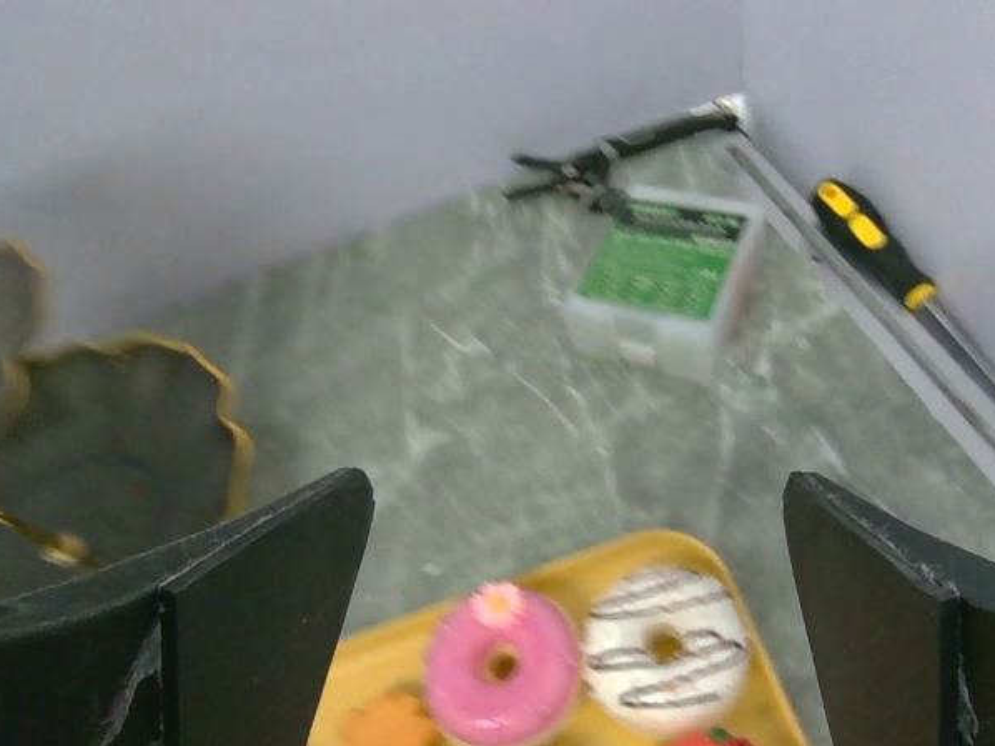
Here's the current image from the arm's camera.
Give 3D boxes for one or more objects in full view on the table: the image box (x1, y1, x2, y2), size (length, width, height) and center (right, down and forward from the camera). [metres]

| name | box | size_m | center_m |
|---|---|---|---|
| clear plastic box | [562, 186, 765, 385] | [0.105, 0.088, 0.044] | [0.100, -0.048, 0.406] |

